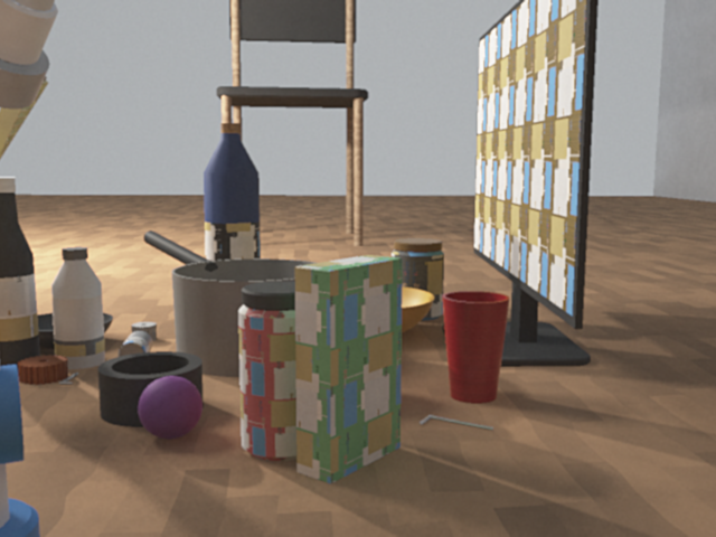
Query: depth from camera for the surface at (470, 284)
Result: 1.522m.
Query: depth from camera for the gear at pixel (43, 369)
Result: 0.844m.
Query: depth from camera for the surface at (531, 535)
Result: 0.502m.
